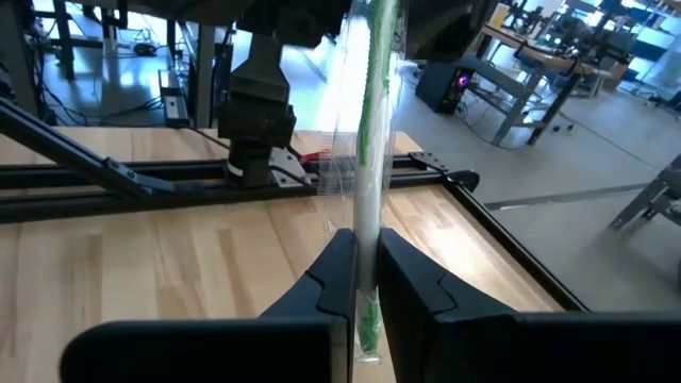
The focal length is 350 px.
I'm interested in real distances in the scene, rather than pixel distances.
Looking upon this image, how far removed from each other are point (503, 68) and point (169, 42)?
9.463 feet

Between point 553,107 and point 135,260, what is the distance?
379.4cm

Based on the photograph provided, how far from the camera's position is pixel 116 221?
14.96 inches

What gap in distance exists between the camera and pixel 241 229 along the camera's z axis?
423mm

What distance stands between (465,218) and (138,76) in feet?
7.134

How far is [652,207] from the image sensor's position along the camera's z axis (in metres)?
2.629

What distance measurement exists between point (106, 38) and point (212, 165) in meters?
2.273

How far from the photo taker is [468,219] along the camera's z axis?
58.0cm

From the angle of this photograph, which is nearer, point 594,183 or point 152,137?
point 152,137

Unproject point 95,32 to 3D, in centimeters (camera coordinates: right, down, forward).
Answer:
(-156.6, -100.2, 220.0)

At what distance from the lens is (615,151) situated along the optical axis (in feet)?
13.002

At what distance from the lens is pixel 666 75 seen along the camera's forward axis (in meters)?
4.280

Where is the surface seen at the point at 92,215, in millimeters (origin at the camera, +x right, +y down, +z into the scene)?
(-270, 30, 376)

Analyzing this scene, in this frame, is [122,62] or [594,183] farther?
[594,183]

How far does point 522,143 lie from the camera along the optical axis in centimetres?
335.3

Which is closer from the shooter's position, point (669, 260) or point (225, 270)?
point (225, 270)

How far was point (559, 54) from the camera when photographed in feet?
9.580

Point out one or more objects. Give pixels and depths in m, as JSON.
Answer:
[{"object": "wrapped toothbrush", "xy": [370, 160], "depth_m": 0.112}]
